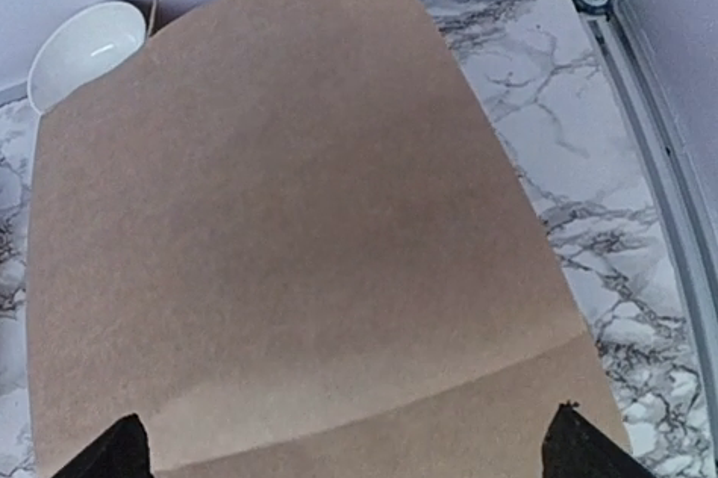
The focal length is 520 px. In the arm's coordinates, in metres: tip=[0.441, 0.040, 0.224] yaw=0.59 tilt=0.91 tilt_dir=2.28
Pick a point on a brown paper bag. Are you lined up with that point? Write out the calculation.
Brown paper bag: pixel (296, 263)
Spot straight below the gripper: (386, 432)
Error right in the image ≈ -0.035 m
Error up in the image ≈ 0.069 m
Image right, in the arm's axes = (cos(yaw), sin(yaw)) = (cos(0.59), sin(0.59)) = (0.831, 0.556)
Image up, in the arm's axes = (-sin(yaw), cos(yaw)) = (-0.556, 0.831)
Move = error right · image right + error up · image up = -0.035 · (0.831, 0.556) + 0.069 · (-0.556, 0.831) = (-0.067, 0.038) m
Goal = tip + move = (0.441, 0.040) + (-0.067, 0.038) = (0.374, 0.078) m
Length of the move = √((-0.067)² + 0.038²) = 0.077 m
Lined up (within 0.02 m)? 0.077 ≥ 0.02, so no
